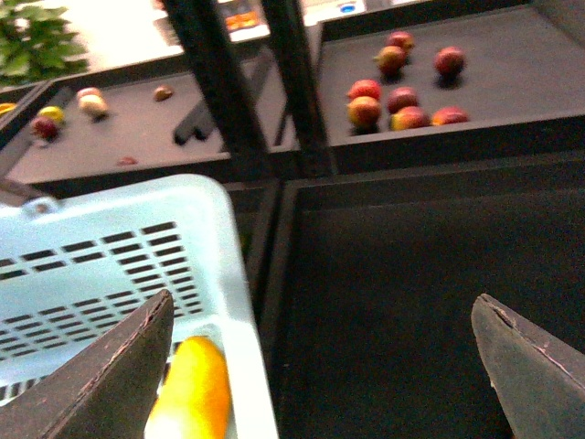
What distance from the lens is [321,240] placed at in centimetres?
70.4

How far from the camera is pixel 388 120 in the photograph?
89.3cm

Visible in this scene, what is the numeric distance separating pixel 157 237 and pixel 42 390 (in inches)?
9.44

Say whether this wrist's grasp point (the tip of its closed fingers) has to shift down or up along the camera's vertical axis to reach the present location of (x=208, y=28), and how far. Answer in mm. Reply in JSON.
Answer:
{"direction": "up", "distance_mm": 340}

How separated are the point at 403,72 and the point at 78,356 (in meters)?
1.106

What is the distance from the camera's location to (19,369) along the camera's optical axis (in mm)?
381

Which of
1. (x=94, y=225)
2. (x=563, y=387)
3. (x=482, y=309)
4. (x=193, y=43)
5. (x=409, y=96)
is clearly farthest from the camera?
(x=409, y=96)

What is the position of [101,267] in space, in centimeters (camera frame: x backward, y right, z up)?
(-30.4, -16.1, -3.7)

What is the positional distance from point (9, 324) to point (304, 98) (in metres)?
0.528

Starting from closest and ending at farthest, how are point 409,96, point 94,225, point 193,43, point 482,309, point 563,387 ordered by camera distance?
point 563,387 < point 482,309 < point 94,225 < point 193,43 < point 409,96

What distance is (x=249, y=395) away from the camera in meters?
0.198

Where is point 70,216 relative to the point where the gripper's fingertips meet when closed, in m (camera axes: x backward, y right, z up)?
(-0.162, -0.169, 0.028)

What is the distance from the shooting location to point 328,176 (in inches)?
29.63

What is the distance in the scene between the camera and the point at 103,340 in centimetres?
7.5

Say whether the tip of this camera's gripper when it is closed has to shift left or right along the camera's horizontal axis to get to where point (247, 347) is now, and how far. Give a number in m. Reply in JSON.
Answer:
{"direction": "left", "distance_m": 0.035}

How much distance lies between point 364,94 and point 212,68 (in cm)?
44.7

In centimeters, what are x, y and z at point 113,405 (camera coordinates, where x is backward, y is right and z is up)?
(-7.2, -3.6, -3.6)

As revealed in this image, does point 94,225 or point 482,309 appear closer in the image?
point 482,309

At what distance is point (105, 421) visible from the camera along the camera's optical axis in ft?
0.229

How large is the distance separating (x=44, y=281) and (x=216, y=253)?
0.170 metres

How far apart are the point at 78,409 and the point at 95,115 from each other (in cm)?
160.4

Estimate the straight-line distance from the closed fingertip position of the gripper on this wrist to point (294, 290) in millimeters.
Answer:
539

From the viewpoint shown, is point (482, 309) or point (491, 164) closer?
point (482, 309)

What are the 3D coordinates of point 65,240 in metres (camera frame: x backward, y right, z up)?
(-0.275, -0.173, -0.012)

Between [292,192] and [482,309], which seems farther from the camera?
[292,192]

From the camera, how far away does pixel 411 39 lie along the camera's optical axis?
1.060 m

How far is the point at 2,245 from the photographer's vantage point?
0.870 feet
